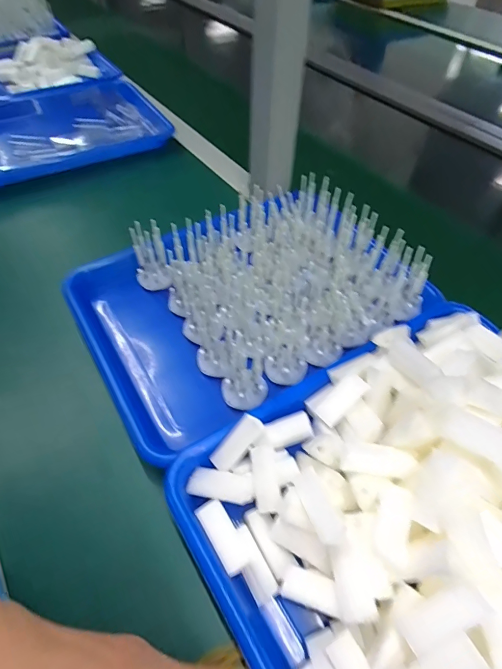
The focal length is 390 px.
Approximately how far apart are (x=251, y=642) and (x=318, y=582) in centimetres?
6.2

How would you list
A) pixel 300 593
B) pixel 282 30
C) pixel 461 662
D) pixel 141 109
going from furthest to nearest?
pixel 141 109 > pixel 282 30 > pixel 300 593 > pixel 461 662

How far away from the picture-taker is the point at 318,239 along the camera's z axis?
44.6 cm

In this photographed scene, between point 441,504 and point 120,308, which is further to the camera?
point 120,308

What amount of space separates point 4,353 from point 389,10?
1525 millimetres

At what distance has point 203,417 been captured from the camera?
337 millimetres

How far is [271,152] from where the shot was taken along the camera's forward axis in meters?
0.468

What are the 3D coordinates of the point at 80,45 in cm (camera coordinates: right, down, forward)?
(-35.1, -59.4, 81.0)

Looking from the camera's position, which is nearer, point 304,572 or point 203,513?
point 304,572

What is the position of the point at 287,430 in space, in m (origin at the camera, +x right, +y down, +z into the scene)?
(0.028, 0.074, 0.300)

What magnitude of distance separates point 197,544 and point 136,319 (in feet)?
0.767

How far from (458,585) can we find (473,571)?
11 mm

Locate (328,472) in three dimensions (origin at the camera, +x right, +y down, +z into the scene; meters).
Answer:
(0.052, 0.094, 0.266)

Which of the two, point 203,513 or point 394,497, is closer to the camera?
point 394,497

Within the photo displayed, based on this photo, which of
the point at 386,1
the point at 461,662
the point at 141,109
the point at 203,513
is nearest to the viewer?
the point at 461,662

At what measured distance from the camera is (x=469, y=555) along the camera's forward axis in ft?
0.685

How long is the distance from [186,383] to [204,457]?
3.37 inches

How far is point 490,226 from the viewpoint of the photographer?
3.919ft

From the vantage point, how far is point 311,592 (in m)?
0.234

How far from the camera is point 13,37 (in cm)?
80.5

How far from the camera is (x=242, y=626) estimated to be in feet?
0.823

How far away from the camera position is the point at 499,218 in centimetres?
117.9

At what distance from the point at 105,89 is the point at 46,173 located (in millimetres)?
250
